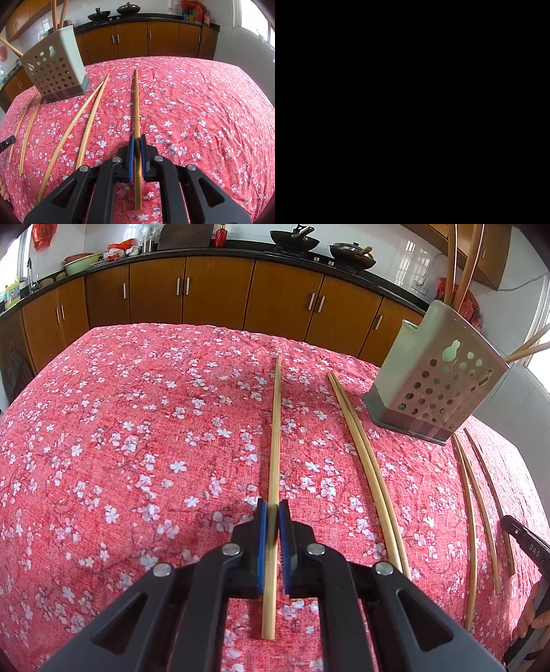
* **distance camera to the spot at pixel (x=230, y=278):** 91.3 cm
* **Distance (the red flowered tablecloth at (x=110, y=452), the grey perforated utensil holder at (x=434, y=388)):** 28.1 cm
* **sensor-to-grey perforated utensil holder at (x=434, y=388) distance:** 16.8 cm
* **the spot at pixel (x=267, y=495) range from camera:** 13.5 cm
* **distance camera to the red flowered tablecloth at (x=110, y=452):** 12.5 cm
* **the bamboo chopstick at (x=275, y=442) depth:** 16.1 cm
* **far object the spot at pixel (x=242, y=607) vs the spot at pixel (x=408, y=554):** the spot at pixel (x=408, y=554)
